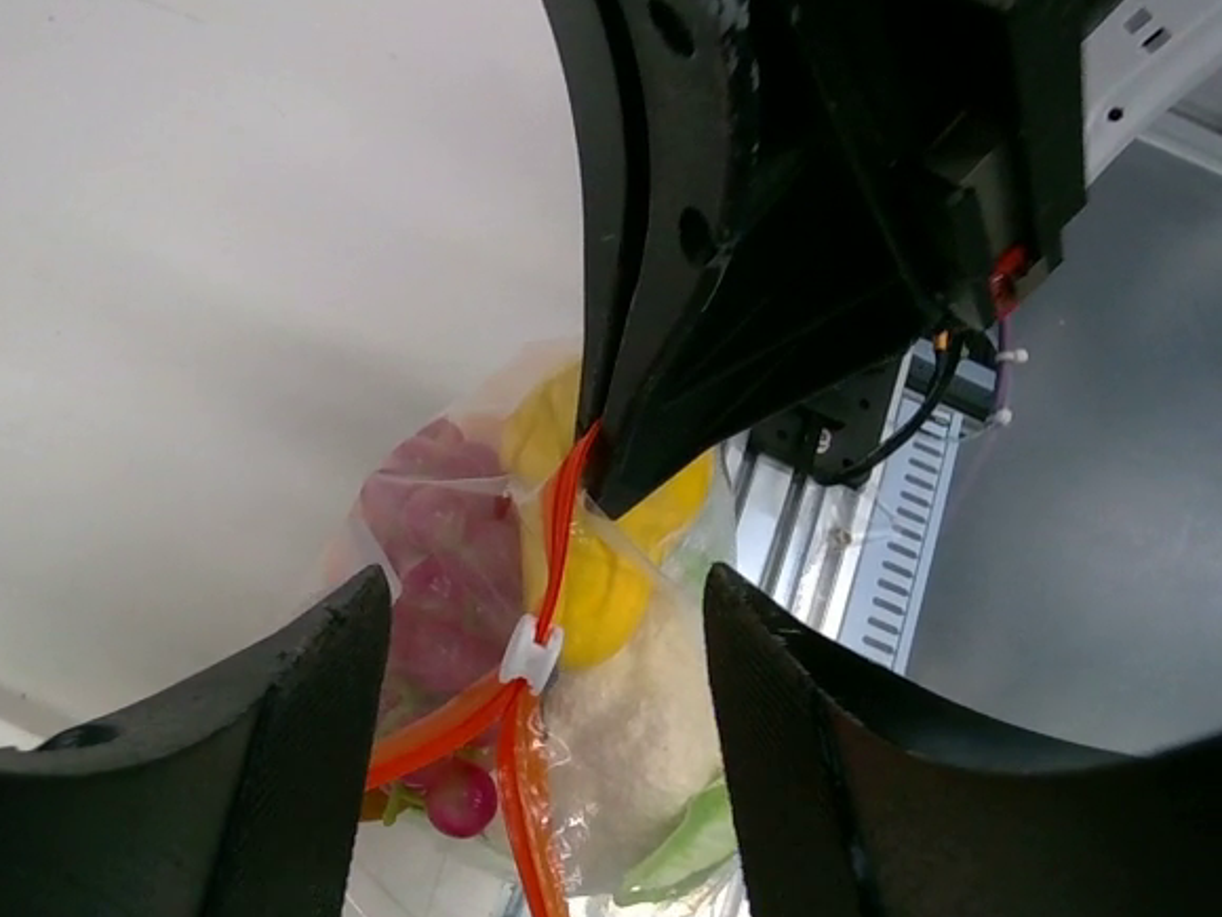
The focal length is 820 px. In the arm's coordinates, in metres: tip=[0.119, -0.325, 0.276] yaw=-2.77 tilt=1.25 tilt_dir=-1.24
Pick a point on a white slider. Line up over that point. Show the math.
White slider: at (531, 654)
Going straight down, the gripper lands at: (523, 609)
Gap right in the image ≈ 0.002 m
Gap up in the image ≈ -0.009 m
Image right, in the arm's axes = (cos(yaw), sin(yaw)) = (cos(-2.77), sin(-2.77)) = (-0.932, -0.363)
Image up, in the arm's axes = (-sin(yaw), cos(yaw)) = (0.363, -0.932)
Move = gap right × image right + gap up × image up = 0.002 × (-0.932, -0.363) + (-0.009) × (0.363, -0.932) = (-0.005, 0.008) m
New position = tip + move = (0.119, -0.325) + (-0.005, 0.008) = (0.114, -0.317) m
Distance to move = √((-0.005)² + 0.008²) = 0.009 m
Lined up to begin with (within 0.02 m)? 0.009 < 0.02, so yes
